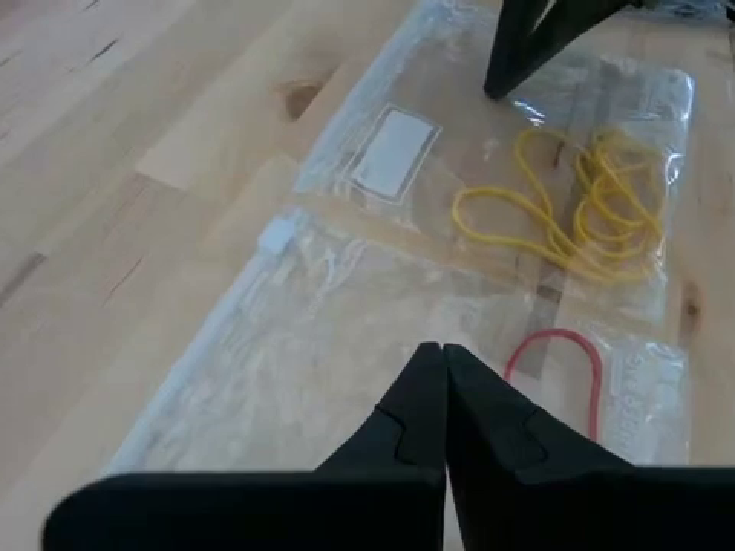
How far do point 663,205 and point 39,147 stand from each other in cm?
26.5

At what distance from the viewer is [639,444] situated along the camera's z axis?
0.523 ft

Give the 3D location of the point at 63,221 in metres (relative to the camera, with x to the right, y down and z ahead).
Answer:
(-0.109, -0.020, 0.184)

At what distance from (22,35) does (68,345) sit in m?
0.163

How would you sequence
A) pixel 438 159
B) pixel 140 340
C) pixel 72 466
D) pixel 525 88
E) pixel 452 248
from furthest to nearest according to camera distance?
pixel 525 88 → pixel 438 159 → pixel 452 248 → pixel 140 340 → pixel 72 466

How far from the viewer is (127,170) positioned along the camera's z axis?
0.199 m

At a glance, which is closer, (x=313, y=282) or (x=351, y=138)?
(x=313, y=282)

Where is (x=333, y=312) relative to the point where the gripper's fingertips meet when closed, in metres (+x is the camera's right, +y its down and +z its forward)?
(-0.028, -0.007, 0.067)

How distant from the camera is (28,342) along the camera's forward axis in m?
0.160

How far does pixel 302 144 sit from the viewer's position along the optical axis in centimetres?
21.6

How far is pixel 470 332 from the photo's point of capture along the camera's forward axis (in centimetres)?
17.6

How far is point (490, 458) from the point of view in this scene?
0.064m

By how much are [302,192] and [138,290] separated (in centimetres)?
7.1

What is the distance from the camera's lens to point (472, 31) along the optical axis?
27.2cm

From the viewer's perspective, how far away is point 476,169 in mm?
218

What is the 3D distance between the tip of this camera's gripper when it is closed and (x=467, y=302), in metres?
0.077

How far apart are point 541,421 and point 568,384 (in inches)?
4.45

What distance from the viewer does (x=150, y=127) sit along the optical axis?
0.213 meters

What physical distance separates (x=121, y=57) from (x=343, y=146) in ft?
0.369

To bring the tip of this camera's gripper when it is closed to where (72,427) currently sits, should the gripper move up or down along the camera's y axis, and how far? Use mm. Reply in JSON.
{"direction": "down", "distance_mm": 25}

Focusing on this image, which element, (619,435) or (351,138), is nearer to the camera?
(619,435)

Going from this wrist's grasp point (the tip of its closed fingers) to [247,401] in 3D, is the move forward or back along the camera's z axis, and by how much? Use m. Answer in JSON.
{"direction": "forward", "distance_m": 0.049}

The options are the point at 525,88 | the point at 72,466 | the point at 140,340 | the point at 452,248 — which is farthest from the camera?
the point at 525,88

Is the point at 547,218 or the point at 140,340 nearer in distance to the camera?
the point at 140,340

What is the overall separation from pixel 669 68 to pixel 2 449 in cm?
34.8

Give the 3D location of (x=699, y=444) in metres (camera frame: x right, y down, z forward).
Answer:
(0.113, 0.058, 0.161)

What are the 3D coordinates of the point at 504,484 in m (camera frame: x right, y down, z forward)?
(0.017, 0.026, 0.059)
